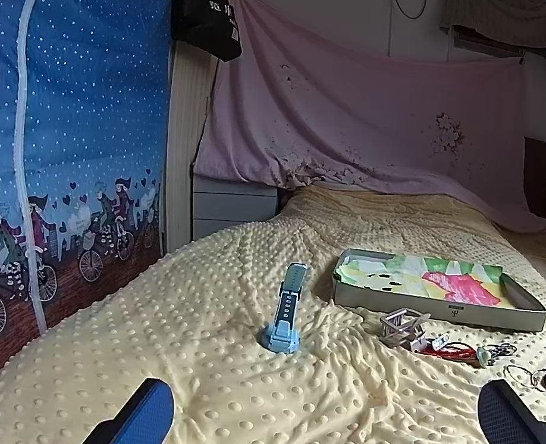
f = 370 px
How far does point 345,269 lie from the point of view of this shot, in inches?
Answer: The z-distance from the camera to point 345,269 is 26.5 inches.
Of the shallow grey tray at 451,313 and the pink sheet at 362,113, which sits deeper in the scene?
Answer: Depth comparison of the shallow grey tray at 451,313 and the pink sheet at 362,113: the farther is the pink sheet.
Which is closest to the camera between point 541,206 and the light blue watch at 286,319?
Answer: Between point 541,206 and the light blue watch at 286,319, the one closer to the camera is the light blue watch at 286,319.
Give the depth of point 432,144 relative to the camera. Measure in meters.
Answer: The distance between the lens and point 432,144 is 1.778 meters.
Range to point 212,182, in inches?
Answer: Point 212,182 has a depth from the camera of 66.8 inches.
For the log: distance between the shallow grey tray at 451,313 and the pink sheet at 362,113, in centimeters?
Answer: The actual distance between the shallow grey tray at 451,313 and the pink sheet at 362,113 is close to 155.3 centimeters.
